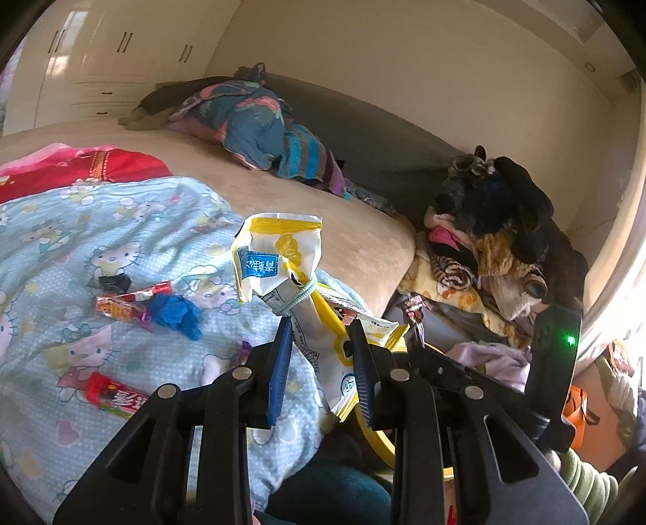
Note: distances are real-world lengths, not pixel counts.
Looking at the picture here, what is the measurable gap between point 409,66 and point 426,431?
7.021 ft

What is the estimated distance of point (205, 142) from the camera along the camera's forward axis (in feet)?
3.831

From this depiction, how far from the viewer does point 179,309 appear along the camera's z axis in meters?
0.266

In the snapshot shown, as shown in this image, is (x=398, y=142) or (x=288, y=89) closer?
(x=398, y=142)

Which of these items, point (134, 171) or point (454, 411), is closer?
point (454, 411)

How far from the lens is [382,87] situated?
1.528 meters

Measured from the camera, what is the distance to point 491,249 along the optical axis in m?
0.869

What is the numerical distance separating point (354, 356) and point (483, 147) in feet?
5.697

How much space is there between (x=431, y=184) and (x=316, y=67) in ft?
4.627

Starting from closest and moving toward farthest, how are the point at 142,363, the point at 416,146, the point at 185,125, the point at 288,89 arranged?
the point at 142,363, the point at 185,125, the point at 416,146, the point at 288,89

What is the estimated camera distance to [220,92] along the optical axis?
3.337 feet

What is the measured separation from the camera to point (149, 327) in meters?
0.242

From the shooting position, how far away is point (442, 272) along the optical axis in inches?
38.82

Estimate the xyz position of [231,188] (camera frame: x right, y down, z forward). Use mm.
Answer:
(-306, -249, 775)

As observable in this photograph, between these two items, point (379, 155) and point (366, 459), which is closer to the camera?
point (366, 459)

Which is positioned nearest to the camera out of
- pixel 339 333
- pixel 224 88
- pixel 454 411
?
pixel 454 411

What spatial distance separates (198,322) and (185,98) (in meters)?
1.434

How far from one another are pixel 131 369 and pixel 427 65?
2.211 meters

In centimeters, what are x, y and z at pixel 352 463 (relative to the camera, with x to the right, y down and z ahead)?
(4.1, 27.6, 26.1)

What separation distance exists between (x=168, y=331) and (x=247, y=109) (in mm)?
1000

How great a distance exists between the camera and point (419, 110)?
1481 mm

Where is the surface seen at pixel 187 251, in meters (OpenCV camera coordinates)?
(-0.221, -0.018, 0.367)

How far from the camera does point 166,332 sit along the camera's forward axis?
25.1cm
